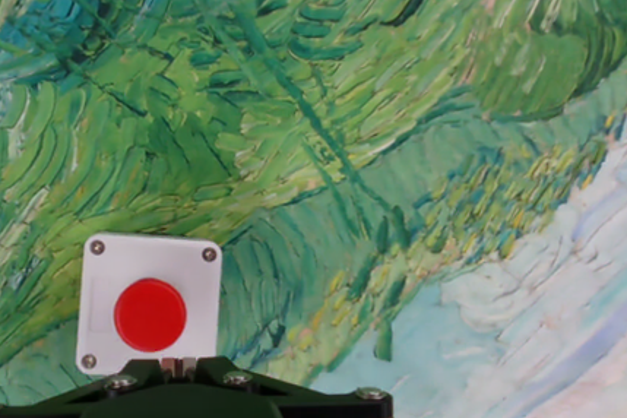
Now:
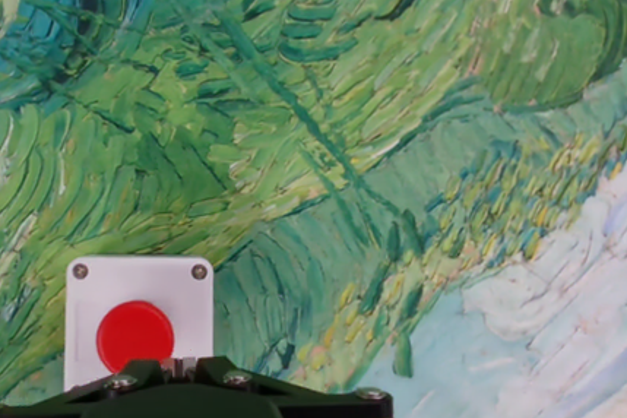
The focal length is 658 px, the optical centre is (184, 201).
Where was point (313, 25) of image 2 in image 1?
[322, 25]
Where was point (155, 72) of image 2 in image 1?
[170, 59]
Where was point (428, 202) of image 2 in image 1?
[417, 200]
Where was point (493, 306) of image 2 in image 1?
[468, 299]
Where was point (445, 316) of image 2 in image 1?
[424, 306]
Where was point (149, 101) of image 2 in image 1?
[163, 87]
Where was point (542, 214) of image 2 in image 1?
[519, 217]
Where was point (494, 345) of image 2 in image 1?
[467, 335]
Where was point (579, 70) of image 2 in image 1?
[561, 86]
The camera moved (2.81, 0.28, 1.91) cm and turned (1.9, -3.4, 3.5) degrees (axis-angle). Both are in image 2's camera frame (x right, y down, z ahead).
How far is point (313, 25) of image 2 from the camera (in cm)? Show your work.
In image 1: (322, 25)
Lens distortion: small
With the camera's turn undone = (322, 25) rotated by (-1.9, 3.4, -3.5) degrees = (351, 37)
Disparity in x = 351 - 313 = 38 px
Pixels from centre = 351 - 184 = 167 px
Depth = (focal length × move right - pixels from centre × move ahead) / disparity = (658 × 2.81 - 167 × 1.91) / 38 = (1848.98 - 318.97) / 38 = 1530.01 / 38 = 40.3 cm
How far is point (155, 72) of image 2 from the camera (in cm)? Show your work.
In image 1: (170, 59)
Lens distortion: small
With the camera's turn undone = (170, 59) rotated by (-1.9, 3.4, -3.5) degrees = (201, 82)
Disparity in x = 201 - 155 = 46 px
Pixels from centre = 201 - 184 = 17 px
Depth = (focal length × move right - pixels from centre × move ahead) / disparity = (658 × 2.81 - 17 × 1.91) / 46 = (1848.98 - 32.47) / 46 = 1816.51 / 46 = 39.5 cm
